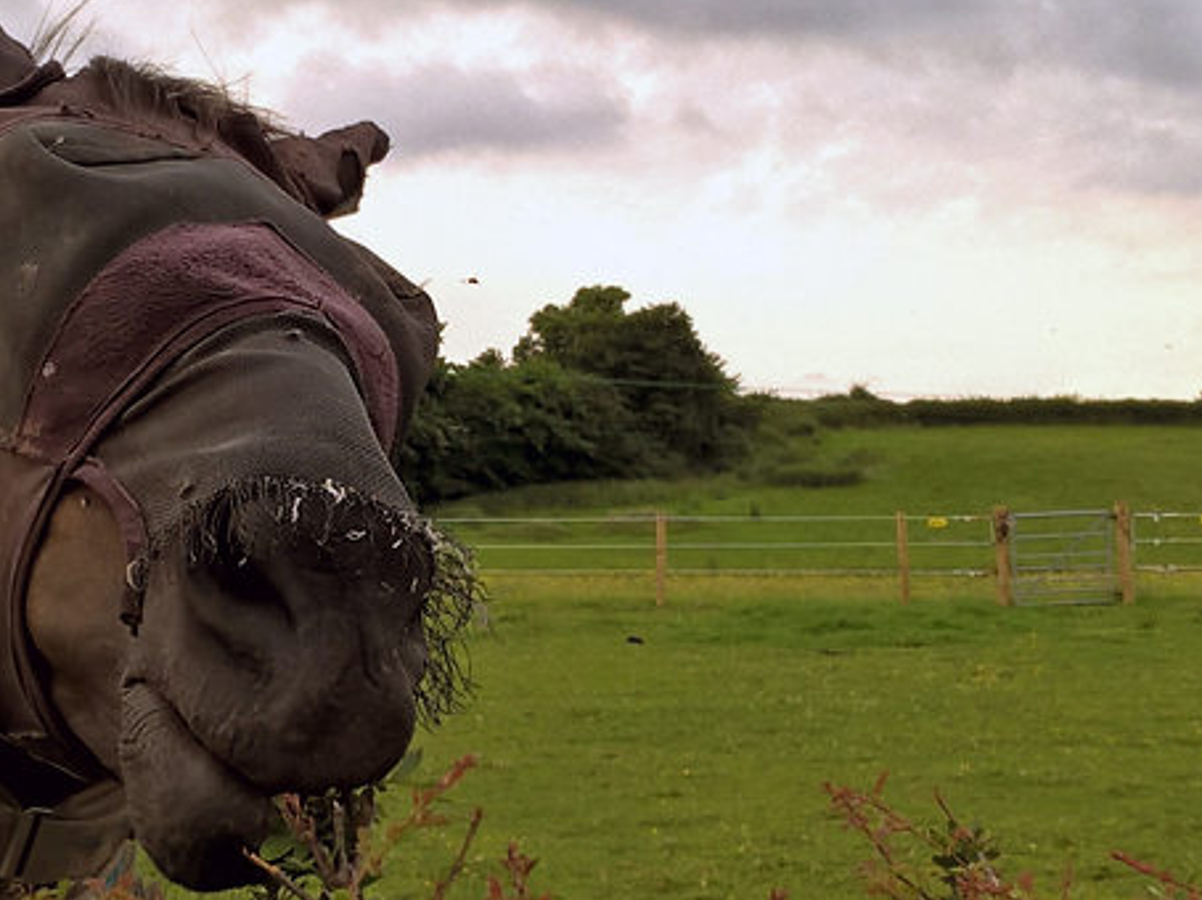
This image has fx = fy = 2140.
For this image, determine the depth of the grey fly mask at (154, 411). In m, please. Estimated at 1.66 metres.
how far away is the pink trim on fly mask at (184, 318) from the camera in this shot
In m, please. About 1.67 metres from the camera.
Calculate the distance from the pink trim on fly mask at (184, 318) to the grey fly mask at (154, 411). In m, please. About 0.08 metres, straight-line.
